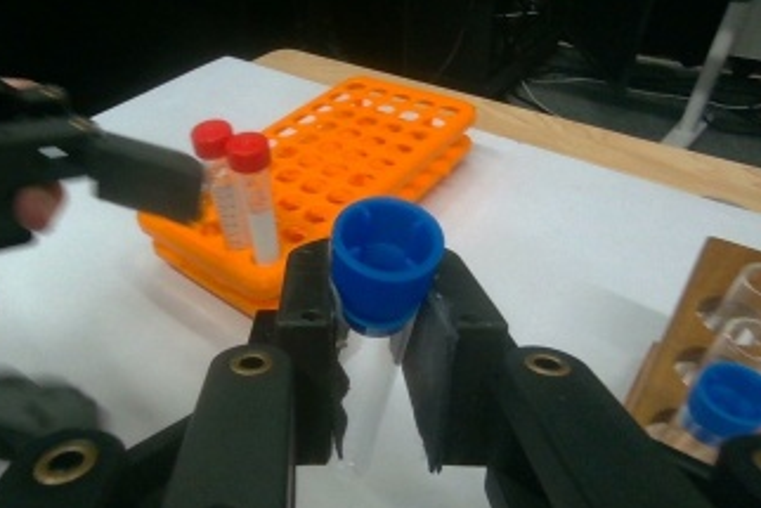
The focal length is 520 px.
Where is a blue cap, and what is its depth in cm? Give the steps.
Location: (733, 400)
Opposite edges: (718, 436), (752, 368)
Size in the image = √((752 − 718)² + (436 − 368)²) = 76 px
Real size ≈ 1.9 cm
Depth = focal length × real size ÷ size in the image = 520 × 1.9 ÷ 76 = 13.0 cm
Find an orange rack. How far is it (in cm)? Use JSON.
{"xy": [372, 140], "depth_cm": 37.6}
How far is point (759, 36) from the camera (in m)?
1.292
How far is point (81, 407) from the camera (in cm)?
9.3
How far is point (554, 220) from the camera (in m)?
0.360
